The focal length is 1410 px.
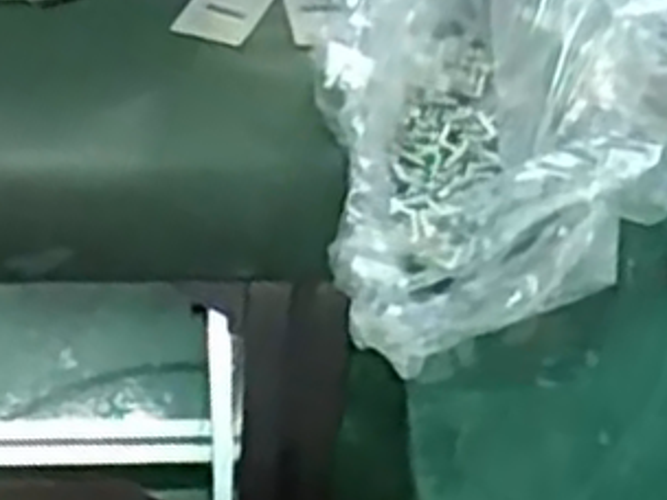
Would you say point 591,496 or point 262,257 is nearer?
point 591,496

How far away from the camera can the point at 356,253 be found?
15.70 inches

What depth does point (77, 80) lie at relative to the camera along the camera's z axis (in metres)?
0.456

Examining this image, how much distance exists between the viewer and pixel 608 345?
40.5cm

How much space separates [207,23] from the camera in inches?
18.50

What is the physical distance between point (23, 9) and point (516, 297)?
0.648 ft

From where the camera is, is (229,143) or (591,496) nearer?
(591,496)

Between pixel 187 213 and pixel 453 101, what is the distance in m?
0.094

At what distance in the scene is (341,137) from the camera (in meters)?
0.427

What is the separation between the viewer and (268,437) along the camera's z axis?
0.543m

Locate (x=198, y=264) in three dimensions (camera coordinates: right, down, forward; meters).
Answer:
(-0.040, 0.004, 0.419)

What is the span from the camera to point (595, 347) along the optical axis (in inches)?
15.92

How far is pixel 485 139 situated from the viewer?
0.445m

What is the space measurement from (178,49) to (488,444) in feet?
0.571

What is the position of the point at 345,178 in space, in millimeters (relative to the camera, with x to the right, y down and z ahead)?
(3, -21, 423)

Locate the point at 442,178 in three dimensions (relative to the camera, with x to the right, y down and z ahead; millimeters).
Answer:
(33, -22, 434)

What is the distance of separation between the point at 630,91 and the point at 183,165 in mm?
135

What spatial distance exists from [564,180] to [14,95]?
0.599ft

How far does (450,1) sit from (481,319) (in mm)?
127

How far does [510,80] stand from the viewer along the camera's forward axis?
17.12 inches
